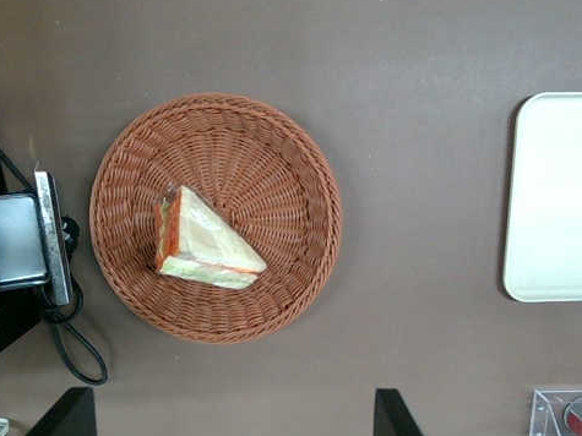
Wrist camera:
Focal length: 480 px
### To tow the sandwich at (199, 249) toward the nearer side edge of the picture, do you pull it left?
yes

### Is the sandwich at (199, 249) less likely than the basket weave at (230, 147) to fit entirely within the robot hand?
no

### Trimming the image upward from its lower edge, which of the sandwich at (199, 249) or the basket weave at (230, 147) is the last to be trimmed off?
the basket weave

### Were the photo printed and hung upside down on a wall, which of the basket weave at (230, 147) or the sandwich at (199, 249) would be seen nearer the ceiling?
the sandwich

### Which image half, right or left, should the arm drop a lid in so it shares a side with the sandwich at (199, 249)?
left

